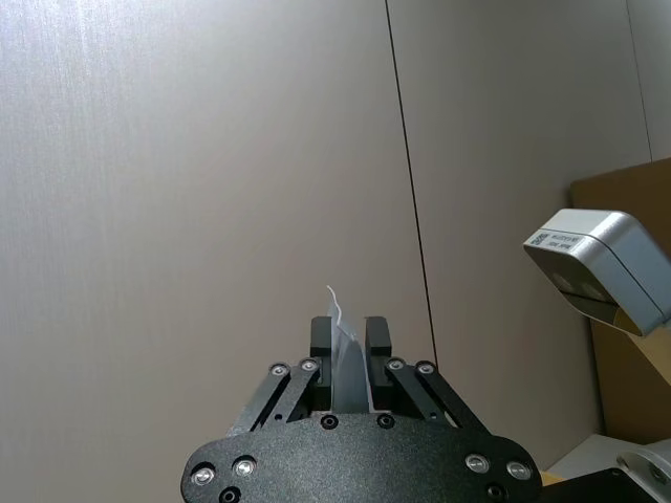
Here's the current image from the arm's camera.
* **closer: the spot at pixel x=587, y=168 or the spot at pixel x=588, y=305:** the spot at pixel x=588, y=305
* **the spot at pixel x=187, y=42 depth:** 41.3 centimetres
* **the spot at pixel x=62, y=59 → the spot at pixel x=588, y=305 length:** 42.6 centimetres
* **straight-line distance the spot at pixel x=187, y=42 to the spot at pixel x=146, y=169:** 14.1 centimetres
* **Distance (the spot at pixel x=587, y=168, the spot at pixel x=121, y=58):** 90.9 centimetres
* **depth of the spot at pixel x=262, y=313:** 43.8 centimetres
* **depth of the spot at pixel x=121, y=58:** 37.6 centimetres
